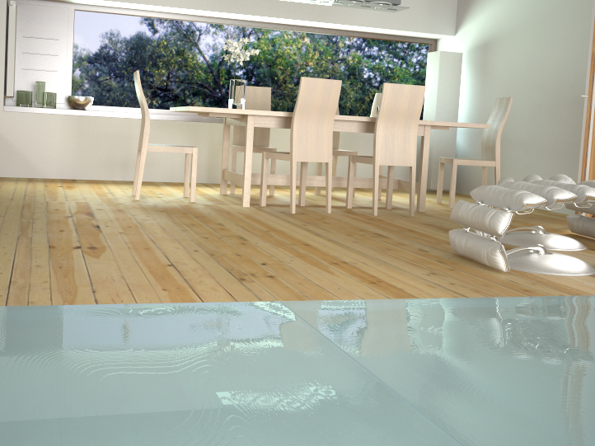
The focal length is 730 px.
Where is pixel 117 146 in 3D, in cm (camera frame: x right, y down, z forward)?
(-182, -77, 727)

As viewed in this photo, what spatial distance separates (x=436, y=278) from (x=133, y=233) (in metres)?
1.71

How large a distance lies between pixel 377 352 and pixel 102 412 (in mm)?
883

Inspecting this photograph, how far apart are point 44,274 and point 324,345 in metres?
1.31

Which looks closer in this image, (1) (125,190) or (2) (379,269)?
(2) (379,269)

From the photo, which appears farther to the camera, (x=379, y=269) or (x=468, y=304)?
(x=379, y=269)

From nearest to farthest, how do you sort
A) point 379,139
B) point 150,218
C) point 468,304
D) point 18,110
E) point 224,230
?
point 468,304
point 224,230
point 150,218
point 379,139
point 18,110

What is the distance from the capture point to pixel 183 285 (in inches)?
114

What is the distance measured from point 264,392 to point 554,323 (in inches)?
52.3

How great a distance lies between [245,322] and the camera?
2.41 meters

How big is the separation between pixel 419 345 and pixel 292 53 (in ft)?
20.8

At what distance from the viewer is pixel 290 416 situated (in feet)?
5.49

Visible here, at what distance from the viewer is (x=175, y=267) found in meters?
3.22

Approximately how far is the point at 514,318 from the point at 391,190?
3504 millimetres

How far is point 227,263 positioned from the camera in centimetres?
340

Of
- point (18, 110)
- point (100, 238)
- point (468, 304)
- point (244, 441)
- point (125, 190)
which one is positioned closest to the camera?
point (244, 441)

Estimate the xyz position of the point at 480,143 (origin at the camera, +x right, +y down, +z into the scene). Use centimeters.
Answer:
(196, -85, 792)

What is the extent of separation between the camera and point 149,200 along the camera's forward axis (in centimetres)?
573

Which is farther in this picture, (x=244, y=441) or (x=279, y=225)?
(x=279, y=225)

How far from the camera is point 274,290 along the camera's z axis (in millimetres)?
2906

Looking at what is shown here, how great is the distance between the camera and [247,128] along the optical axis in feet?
18.4

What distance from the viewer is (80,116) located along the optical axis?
711cm

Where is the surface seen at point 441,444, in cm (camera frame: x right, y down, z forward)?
(30, 46, 159)
